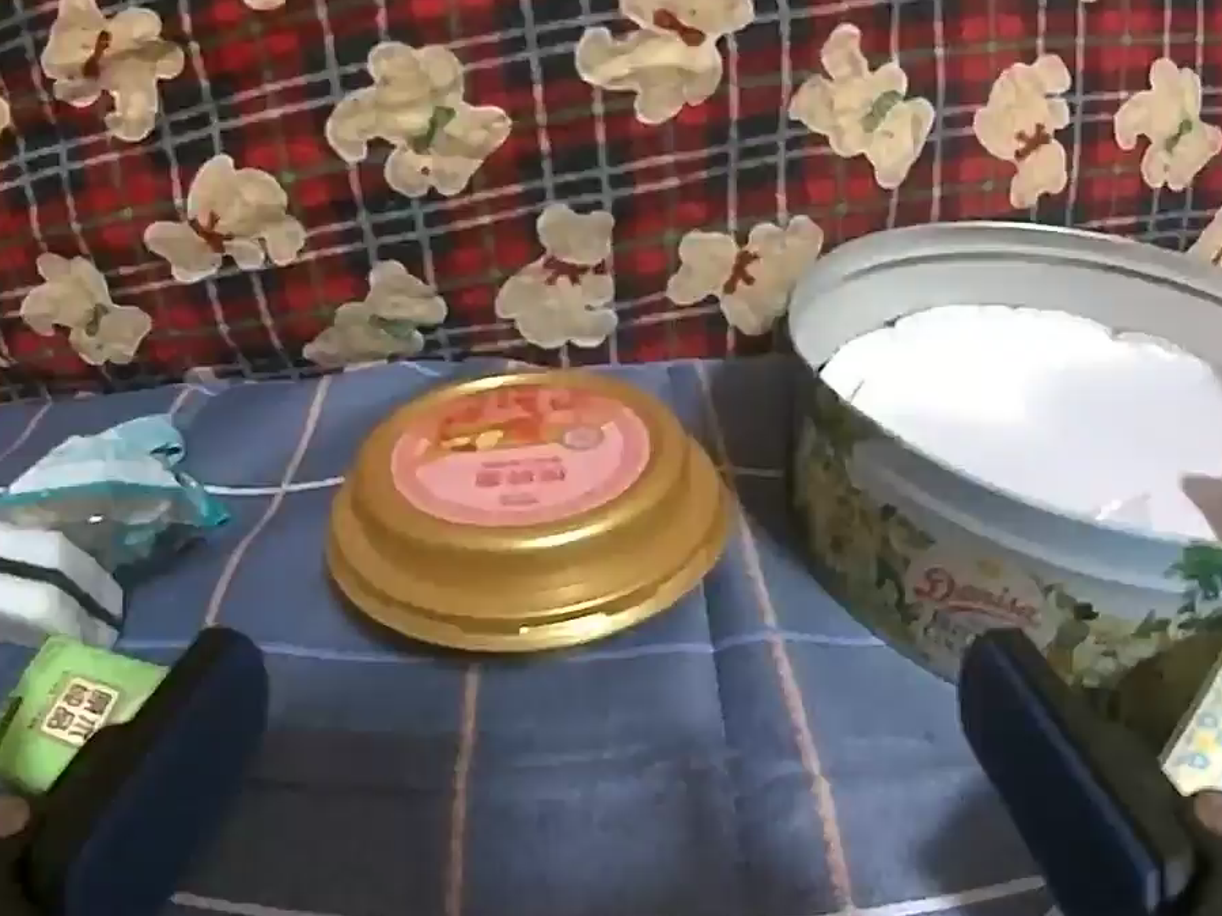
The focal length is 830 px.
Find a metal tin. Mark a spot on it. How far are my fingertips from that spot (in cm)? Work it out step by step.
Where the fingertips would meet: at (615, 629), depth: about 12.9 cm
Metal tin: at (515, 510), depth: about 21.7 cm
Forward = object depth - fingertip depth = 21.7 - 12.9 = 8.8 cm
Right of the fingertips: about -2.5 cm
Down from the fingertips: about -0.8 cm
Distance = sqrt(forward^2 + right^2 + down^2) = sqrt(8.8^2 + (-2.5)^2 + (-0.8)^2) = 9.2 cm
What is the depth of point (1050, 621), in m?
0.189
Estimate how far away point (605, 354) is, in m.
0.417
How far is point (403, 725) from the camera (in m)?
0.213
